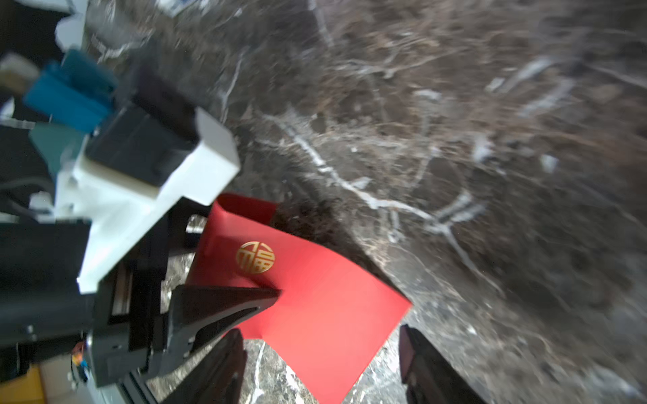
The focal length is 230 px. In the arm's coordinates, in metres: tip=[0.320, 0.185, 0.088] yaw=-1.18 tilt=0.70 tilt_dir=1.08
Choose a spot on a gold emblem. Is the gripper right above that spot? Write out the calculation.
Gold emblem: pixel (254, 258)
Where the gripper would land: (370, 291)
Gap right in the image ≈ -0.070 m
Gap up in the image ≈ 0.022 m
Image right, in the arm's axes = (cos(yaw), sin(yaw)) = (cos(-1.18), sin(-1.18)) = (0.381, -0.925)
Image up, in the arm's axes = (-sin(yaw), cos(yaw)) = (0.925, 0.381)
Move = gap right × image right + gap up × image up = -0.070 × (0.381, -0.925) + 0.022 × (0.925, 0.381) = (-0.006, 0.073) m
Target = tip + move = (0.320, 0.185) + (-0.006, 0.073) = (0.314, 0.258) m
Distance to move = √((-0.006)² + 0.073²) = 0.073 m
Lined up (within 0.02 m)? 0.073 ≥ 0.02, so no
